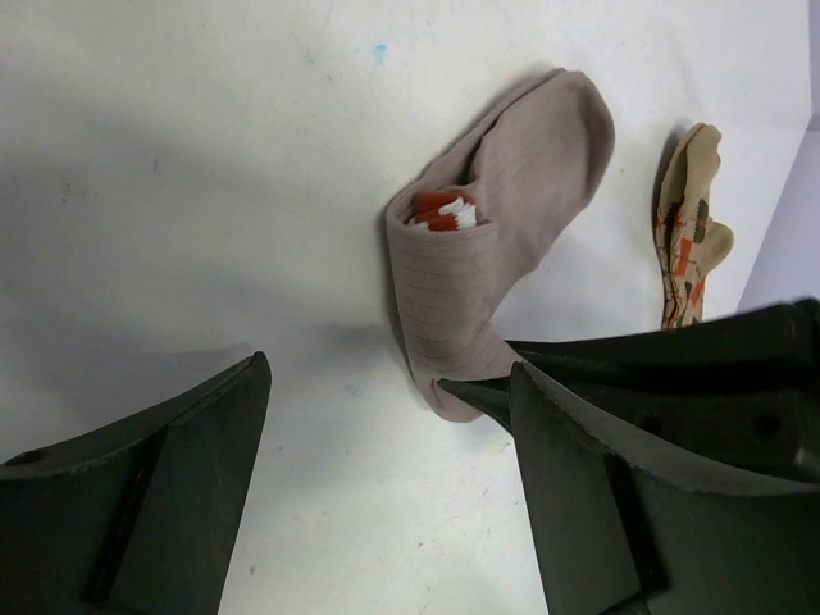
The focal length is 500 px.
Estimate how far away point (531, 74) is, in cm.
22.0
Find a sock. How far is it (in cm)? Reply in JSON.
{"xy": [531, 160], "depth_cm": 22.5}
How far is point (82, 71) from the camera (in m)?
0.109
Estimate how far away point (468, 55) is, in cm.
19.0
